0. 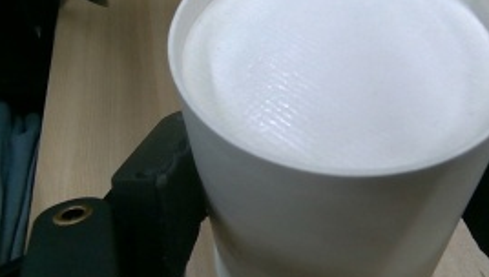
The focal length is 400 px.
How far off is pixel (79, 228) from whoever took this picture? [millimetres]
66 mm.
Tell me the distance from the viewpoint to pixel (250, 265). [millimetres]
79 mm.
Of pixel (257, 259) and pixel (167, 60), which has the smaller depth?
Pixel (257, 259).
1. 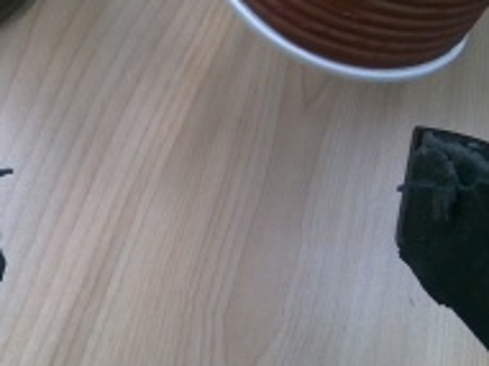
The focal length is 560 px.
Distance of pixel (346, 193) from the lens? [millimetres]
251 mm.
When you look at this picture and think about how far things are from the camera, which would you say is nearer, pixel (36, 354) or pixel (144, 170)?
Pixel (36, 354).
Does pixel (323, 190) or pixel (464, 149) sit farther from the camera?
Pixel (323, 190).
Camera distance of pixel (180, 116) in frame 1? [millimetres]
233 mm.
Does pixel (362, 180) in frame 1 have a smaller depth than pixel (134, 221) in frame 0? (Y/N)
N.
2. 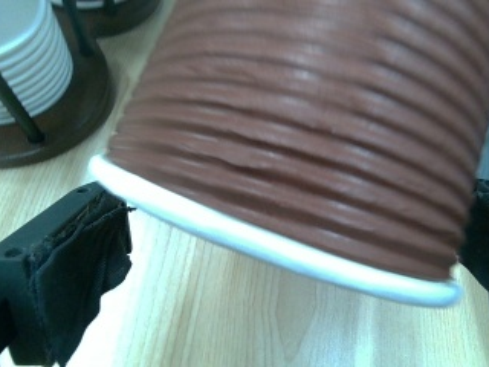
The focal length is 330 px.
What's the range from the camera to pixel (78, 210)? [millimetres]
73 mm.
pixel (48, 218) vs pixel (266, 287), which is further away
Pixel (266, 287).
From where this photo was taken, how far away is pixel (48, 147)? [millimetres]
181 mm.
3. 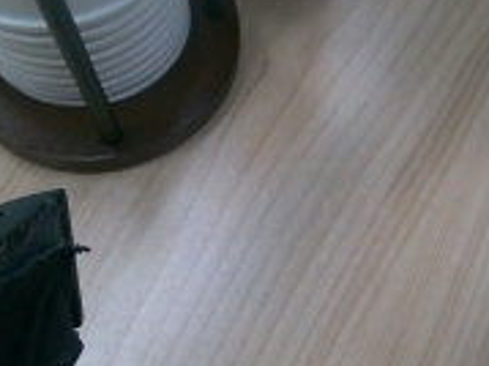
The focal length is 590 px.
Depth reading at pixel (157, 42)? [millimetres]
206 mm.
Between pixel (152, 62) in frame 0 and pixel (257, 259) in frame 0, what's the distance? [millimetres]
232 mm.
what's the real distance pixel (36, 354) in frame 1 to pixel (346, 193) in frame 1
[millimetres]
143 mm.
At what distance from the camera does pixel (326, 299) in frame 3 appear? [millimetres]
199 mm.
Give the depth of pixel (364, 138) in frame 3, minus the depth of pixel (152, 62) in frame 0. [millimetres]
-61 mm.
